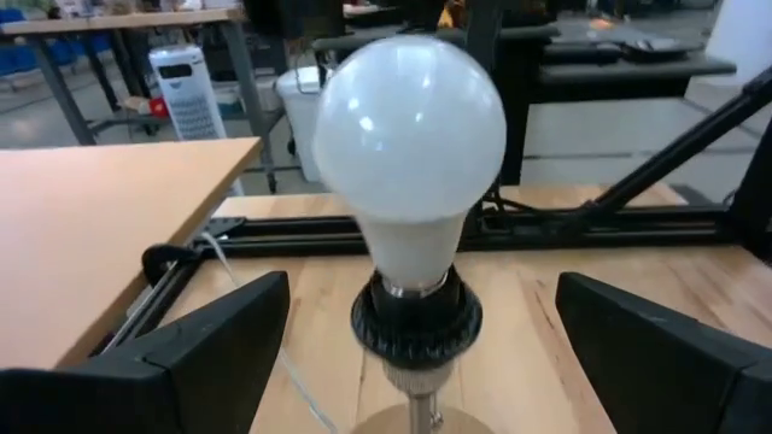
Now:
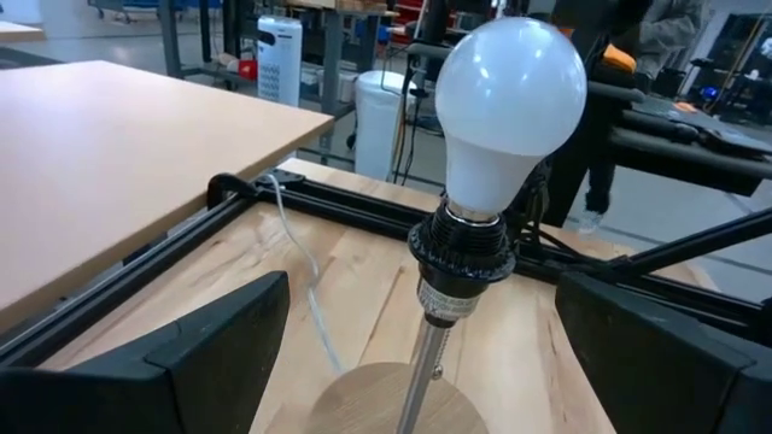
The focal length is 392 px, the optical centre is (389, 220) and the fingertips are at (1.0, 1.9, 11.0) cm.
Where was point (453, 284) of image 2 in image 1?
[418, 364]
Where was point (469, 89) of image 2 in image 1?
[355, 149]
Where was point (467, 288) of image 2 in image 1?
[435, 362]
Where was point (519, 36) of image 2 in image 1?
[397, 62]
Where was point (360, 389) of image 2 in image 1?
out of view
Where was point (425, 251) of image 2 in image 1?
[373, 339]
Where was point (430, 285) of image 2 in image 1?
[394, 367]
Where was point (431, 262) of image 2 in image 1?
[383, 352]
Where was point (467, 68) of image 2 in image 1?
[344, 119]
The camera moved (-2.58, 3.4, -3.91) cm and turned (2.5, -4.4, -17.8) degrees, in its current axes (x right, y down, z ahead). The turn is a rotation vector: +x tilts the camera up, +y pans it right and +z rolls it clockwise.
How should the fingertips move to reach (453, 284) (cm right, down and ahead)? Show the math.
Same point in image 1: (418, 364)
Lens distortion: small
With the camera's turn undone = (418, 364) rotated by (-2.5, 4.4, 17.8) degrees = (399, 391)
Shift in y = 391 - 284 = 107 px
Pixels from centre = 391 - 220 = 171 px
Depth = (focal length × move down - pixels from centre × move ahead) / shift = (392 × 3.4 - 171 × (-3.91)) / 107 = (1332.8 - (-668.61)) / 107 = 2001.41 / 107 = 18.7 cm
Right of the camera = (x - centre x) × depth / focal length = (453 - 389) × 18.7 / 392 = 3.1 cm
Down from the camera = (y - centre y) × depth / focal length = (284 - 220) × 18.7 / 392 = 3.1 cm
From the fingertips = (right, down, depth) - fingertips = (3.1, 3.1, 18.7) - (1.0, 1.9, 11.0) = (2.1, 1.2, 7.7) cm
Is that point where the fingertips would close? no
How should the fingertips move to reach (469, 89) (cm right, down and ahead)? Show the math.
Same point in image 1: (355, 149)
Lens distortion: small
With the camera's turn undone = (355, 149) rotated by (-2.5, 4.4, 17.8) degrees = (405, 164)
Shift in y = 164 - 89 = 75 px
Pixels from centre = 164 - 220 = -56 px
Depth = (focal length × move down - pixels from centre × move ahead) / shift = (392 × 3.4 - (-56) × (-3.91)) / 75 = (1332.8 - 218.96) / 75 = 1113.84 / 75 = 14.9 cm
Right of the camera = (x - centre x) × depth / focal length = (469 - 389) × 14.9 / 392 = 3.0 cm
Down from the camera = (y - centre y) × depth / focal length = (89 - 220) × 14.9 / 392 = -5.0 cm
From the fingertips = (right, down, depth) - fingertips = (3.0, -5.0, 14.9) - (1.0, 1.9, 11.0) = (2.0, -6.9, 3.9) cm
Is that point where the fingertips would close? no
